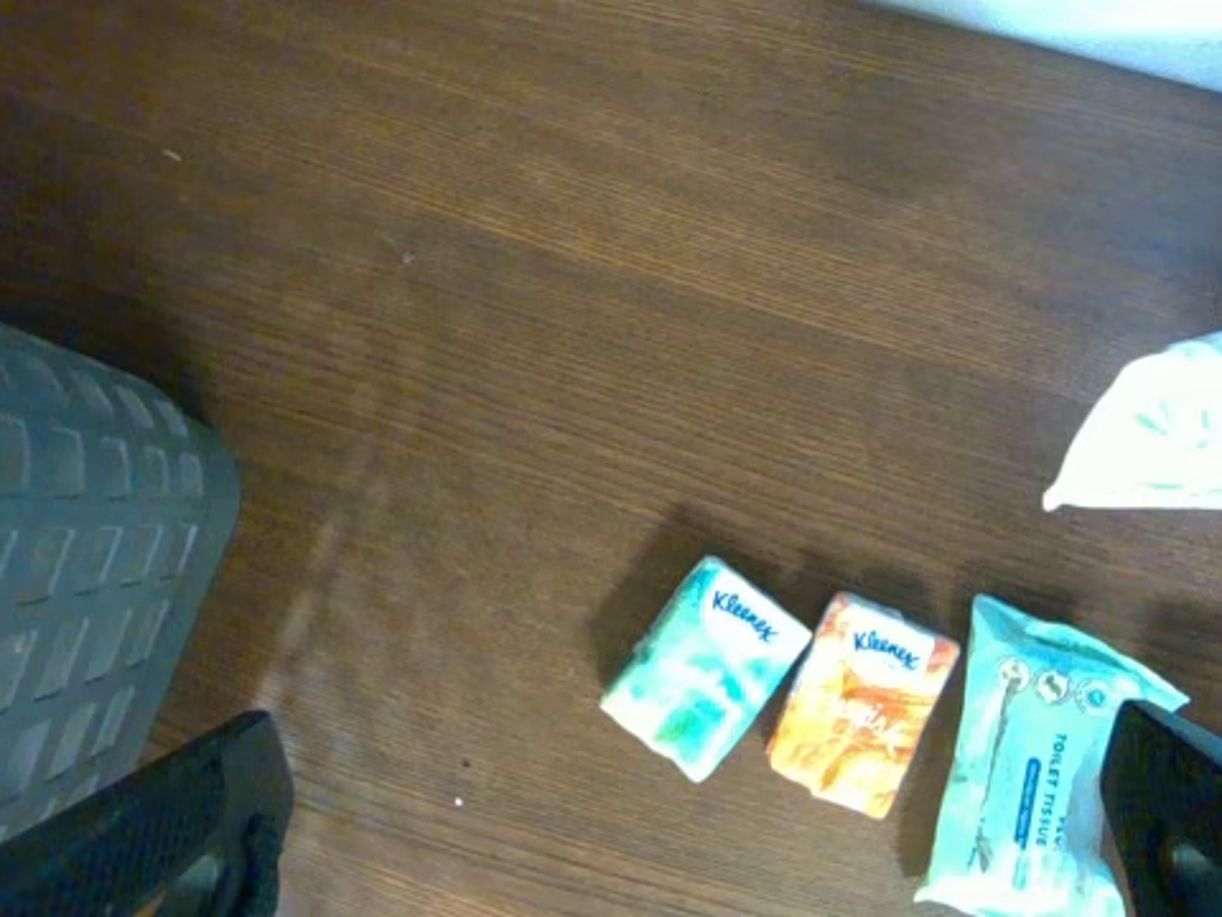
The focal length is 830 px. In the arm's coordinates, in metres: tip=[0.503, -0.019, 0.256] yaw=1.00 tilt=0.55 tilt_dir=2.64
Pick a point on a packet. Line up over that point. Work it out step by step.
Packet: at (726, 640)
Going straight down, the gripper lands at: (727, 602)
Error right in the picture ≈ 0.000 m
Error up in the picture ≈ -0.014 m
Picture right, in the arm's axes = (cos(yaw), sin(yaw)) = (cos(1.00), sin(1.00)) = (0.540, 0.841)
Picture up, in the arm's axes = (-sin(yaw), cos(yaw)) = (-0.841, 0.540)
Move = error right × picture right + error up × picture up = 0.000 × (0.540, 0.841) + (-0.014) × (-0.841, 0.540) = (0.012, -0.008) m
Goal = tip + move = (0.503, -0.019) + (0.012, -0.008) = (0.515, -0.027) m
Distance to move = √(0.012² + (-0.008)²) = 0.014 m
Lined up already (within 0.02 m)? 0.014 < 0.02, so yes
